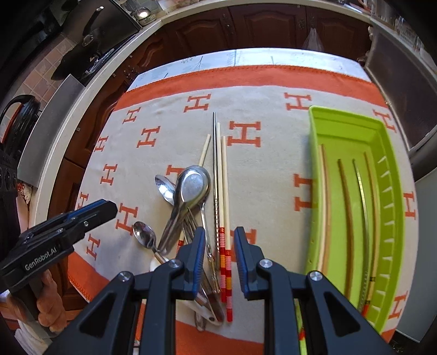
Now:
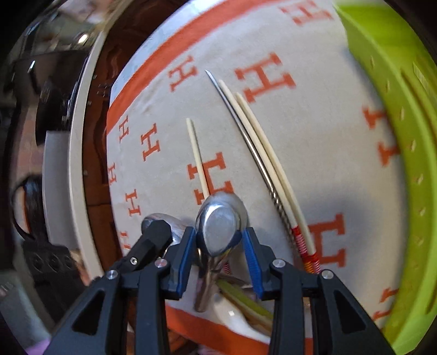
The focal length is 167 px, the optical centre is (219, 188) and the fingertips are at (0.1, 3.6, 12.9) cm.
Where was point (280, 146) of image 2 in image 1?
[232, 177]
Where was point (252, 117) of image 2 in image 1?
[224, 154]
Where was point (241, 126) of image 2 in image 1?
[215, 156]
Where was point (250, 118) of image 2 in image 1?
[223, 154]
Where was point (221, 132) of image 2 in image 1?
[201, 154]
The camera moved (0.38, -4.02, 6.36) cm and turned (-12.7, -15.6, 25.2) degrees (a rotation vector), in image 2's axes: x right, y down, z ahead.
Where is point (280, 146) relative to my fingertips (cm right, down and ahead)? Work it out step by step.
Match in image 1: (232, 177)
Lens distortion: too large to triangulate
Estimated depth: about 11.7 cm
Right of the camera: about 4.6 cm
Down from the camera: about -3.1 cm
From the fingertips = (right, down, depth) - fingertips = (4.6, -3.1, 11.7) - (0.1, 3.6, 12.9) = (4.5, -6.7, -1.2) cm
Between the fingers? no
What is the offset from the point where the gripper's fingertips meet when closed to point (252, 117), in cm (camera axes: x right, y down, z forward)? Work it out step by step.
Match in image 1: (224, 154)
Lens distortion: too large to triangulate
Estimated depth: about 12.7 cm
Right of the camera: about 2.8 cm
Down from the camera: about -5.8 cm
From the fingertips = (right, down, depth) - fingertips = (2.8, -5.8, 12.7) - (0.1, 3.6, 12.9) = (2.7, -9.4, -0.2) cm
Between the fingers? no
